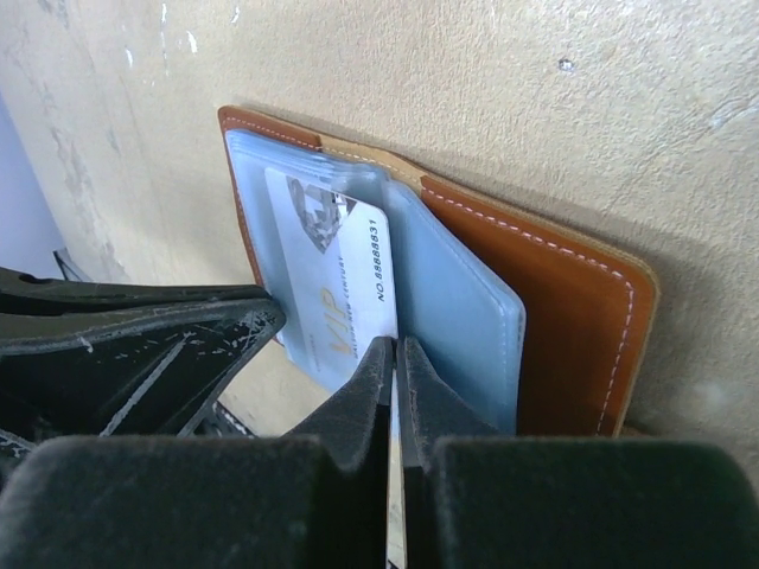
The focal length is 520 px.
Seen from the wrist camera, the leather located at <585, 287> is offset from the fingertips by 37 millimeters right.
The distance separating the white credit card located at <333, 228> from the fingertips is 38 millimeters.
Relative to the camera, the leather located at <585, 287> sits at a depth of 100 millimeters.
